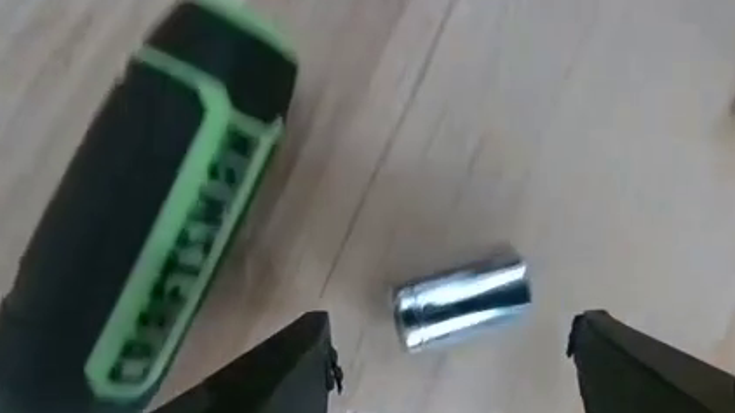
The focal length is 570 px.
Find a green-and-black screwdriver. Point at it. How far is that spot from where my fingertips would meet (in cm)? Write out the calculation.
Where the fingertips would meet: at (458, 332), depth ≈ 10.9 cm
Green-and-black screwdriver: at (143, 298), depth ≈ 9.1 cm
Forward = object depth - fingertip depth = 9.1 - 10.9 = -1.8 cm
Right of the fingertips ≈ -5.3 cm
Down from the fingertips ≈ -0.8 cm
Distance = sqrt(forward^2 + right^2 + down^2) = sqrt((-1.8)^2 + (-5.3)^2 + (-0.8)^2) = 5.7 cm
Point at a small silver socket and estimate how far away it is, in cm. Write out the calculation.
Location: (458, 305)
Edges: (396, 322), (529, 281)
Span in the image = sqrt((529 - 396)^2 + (322 - 281)^2) = 139 px
Real span ≈ 3.1 cm
Distance = focal length * real span / span in the image = 570 * 3.1 / 139 = 12.7 cm
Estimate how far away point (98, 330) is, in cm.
8.9
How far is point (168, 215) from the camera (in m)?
0.090
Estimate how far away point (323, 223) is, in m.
0.122
